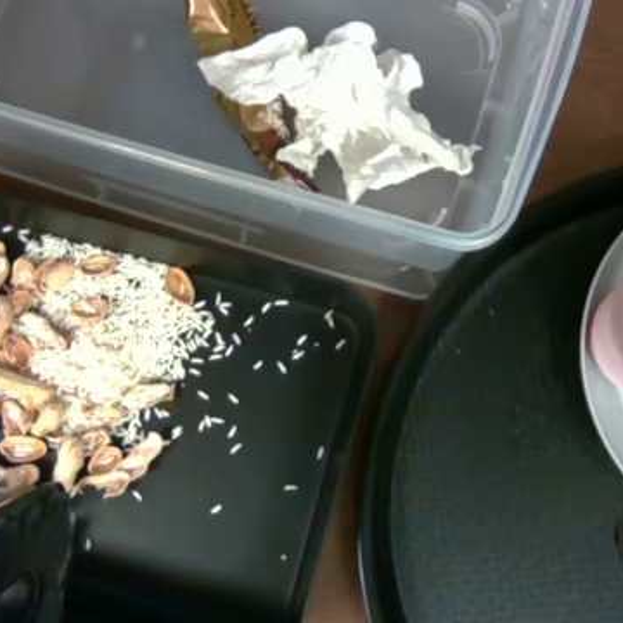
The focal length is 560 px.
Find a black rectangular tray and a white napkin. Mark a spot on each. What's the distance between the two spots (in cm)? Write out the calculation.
Black rectangular tray: at (182, 563), depth: about 28.0 cm
White napkin: at (343, 85), depth: about 26.9 cm
Difference across the image: about 24.8 cm
Depth difference = 28.0 - 26.9 = 1.1 cm
Straight-line distance = sqrt(difference across the image^2 + depth difference^2) = sqrt(24.8^2 + 1.1^2) = 24.8 cm
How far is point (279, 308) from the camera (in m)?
0.300
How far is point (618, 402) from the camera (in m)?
0.282
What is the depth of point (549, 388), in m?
0.288
